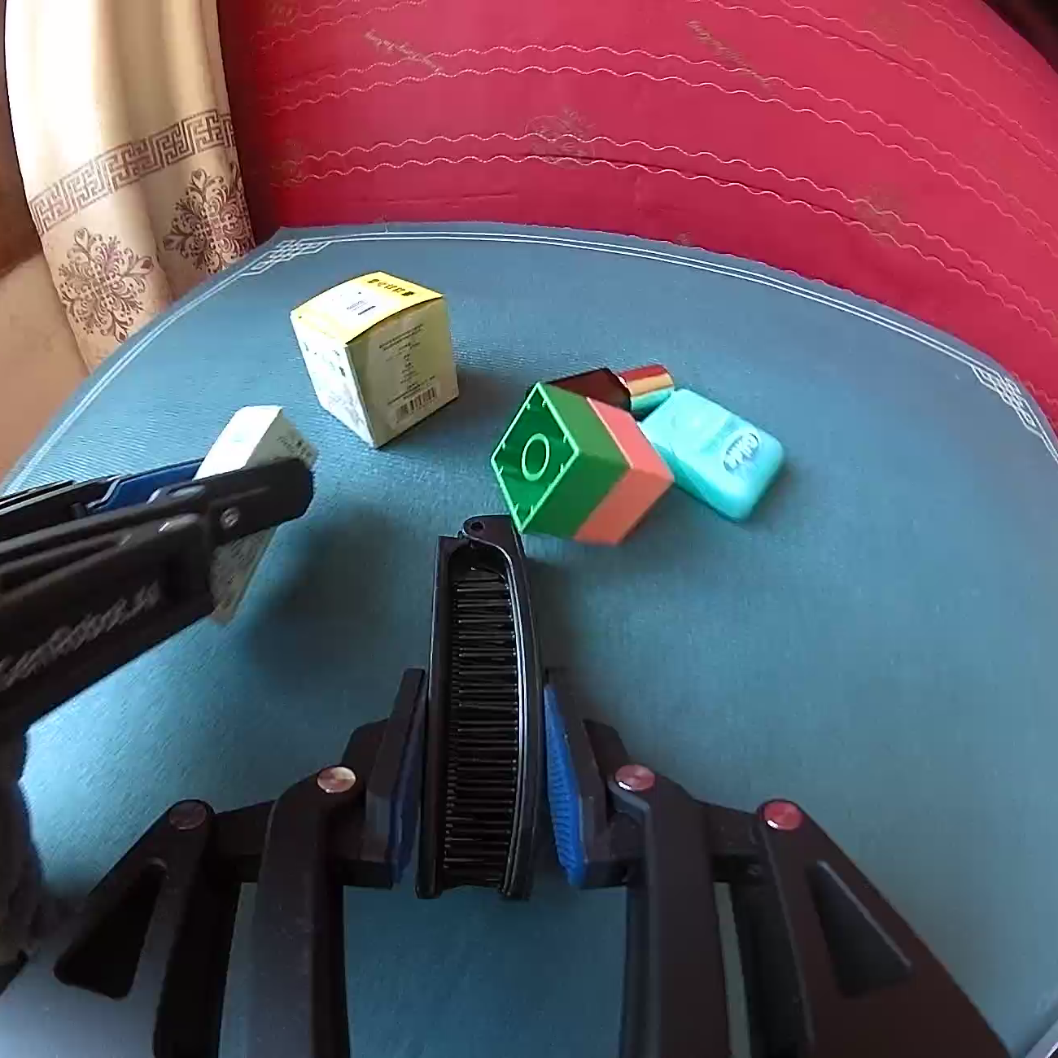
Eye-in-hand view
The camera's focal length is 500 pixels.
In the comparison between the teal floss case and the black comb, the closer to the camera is the black comb.
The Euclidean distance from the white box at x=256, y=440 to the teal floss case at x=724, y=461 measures 14.8cm.
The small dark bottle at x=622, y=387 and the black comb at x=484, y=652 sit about 11.4cm from each other.
